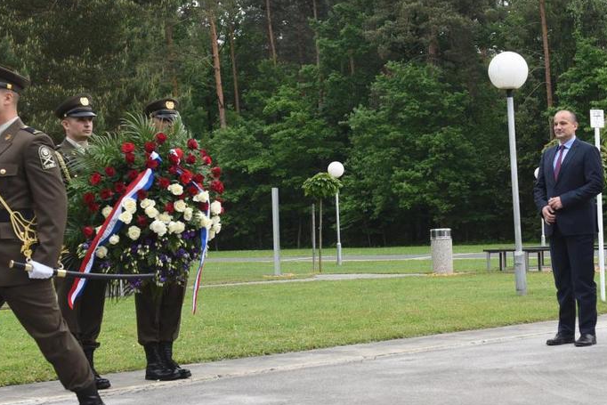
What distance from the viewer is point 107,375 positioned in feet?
29.8

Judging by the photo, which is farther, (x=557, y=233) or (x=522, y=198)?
(x=522, y=198)

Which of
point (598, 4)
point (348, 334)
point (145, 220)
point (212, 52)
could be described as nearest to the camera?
point (145, 220)

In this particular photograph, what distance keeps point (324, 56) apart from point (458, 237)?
14287 mm

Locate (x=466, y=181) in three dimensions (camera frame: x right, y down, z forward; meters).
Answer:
(9.04, -1.17, 58.57)

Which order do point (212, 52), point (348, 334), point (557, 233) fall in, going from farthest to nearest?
1. point (212, 52)
2. point (348, 334)
3. point (557, 233)

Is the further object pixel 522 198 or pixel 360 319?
pixel 522 198

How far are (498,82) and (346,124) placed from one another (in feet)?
162

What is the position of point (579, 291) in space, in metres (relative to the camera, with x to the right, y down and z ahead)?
(2.47, 0.80, 9.44)

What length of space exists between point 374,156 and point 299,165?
8272 mm

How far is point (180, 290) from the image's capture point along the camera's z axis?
8.40 meters

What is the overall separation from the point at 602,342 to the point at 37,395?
491cm

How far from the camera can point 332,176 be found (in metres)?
31.0

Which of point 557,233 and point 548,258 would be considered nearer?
point 557,233

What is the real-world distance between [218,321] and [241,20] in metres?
59.3

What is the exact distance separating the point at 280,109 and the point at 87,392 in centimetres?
6086

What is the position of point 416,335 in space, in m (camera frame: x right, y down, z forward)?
(1.19, 1.39, 11.19)

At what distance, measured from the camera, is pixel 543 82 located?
56676 millimetres

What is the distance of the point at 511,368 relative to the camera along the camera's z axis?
8.07m

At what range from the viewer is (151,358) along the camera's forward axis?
8582mm

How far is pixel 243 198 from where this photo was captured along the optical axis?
68.4 meters

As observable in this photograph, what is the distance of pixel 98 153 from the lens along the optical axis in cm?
804

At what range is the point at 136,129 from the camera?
8.28m
